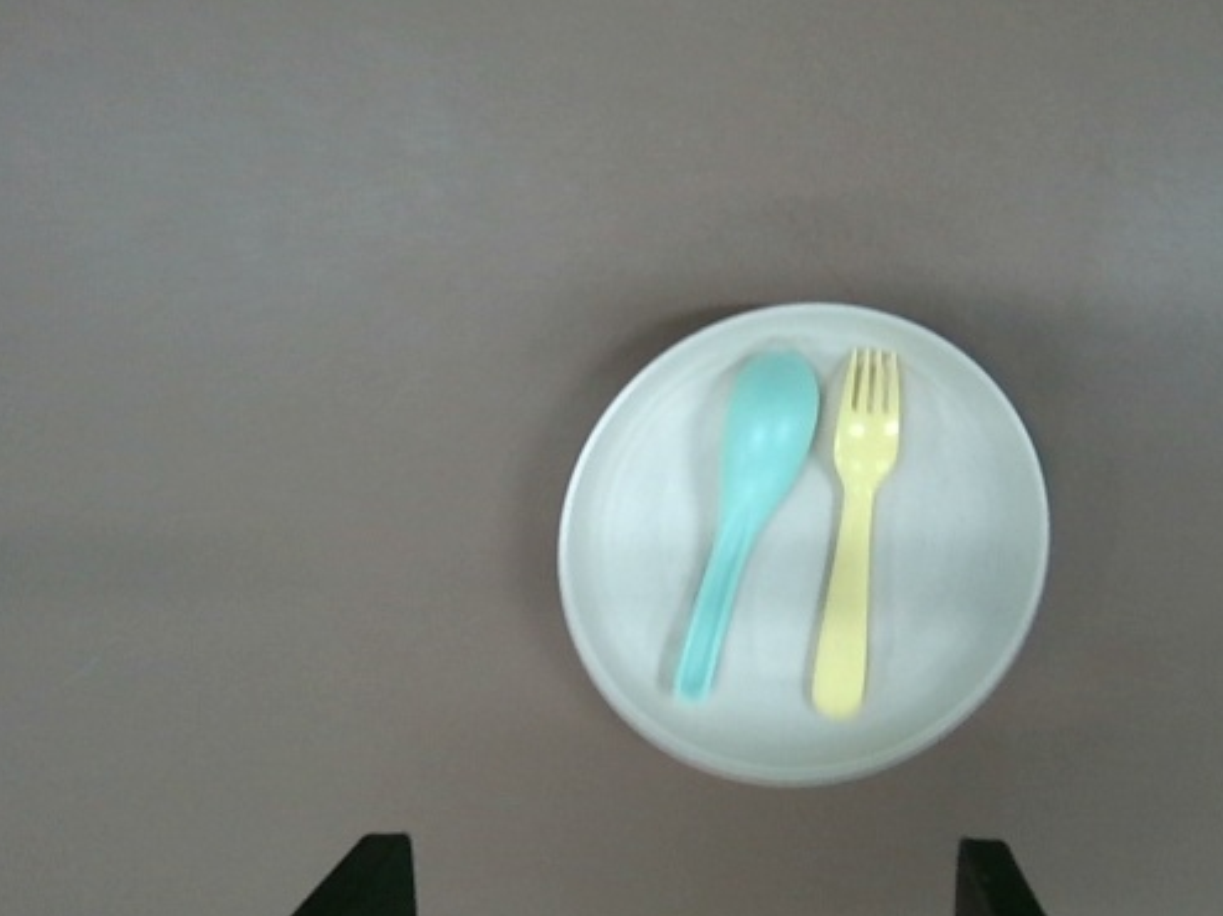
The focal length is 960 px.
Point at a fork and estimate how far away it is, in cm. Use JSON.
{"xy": [872, 394], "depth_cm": 37.5}
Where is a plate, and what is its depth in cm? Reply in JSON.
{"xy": [961, 508], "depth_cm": 39.7}
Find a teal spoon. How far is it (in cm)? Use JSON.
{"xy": [773, 409], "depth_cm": 36.5}
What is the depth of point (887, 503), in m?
0.393
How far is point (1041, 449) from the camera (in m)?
0.401
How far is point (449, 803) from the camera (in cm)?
40.6
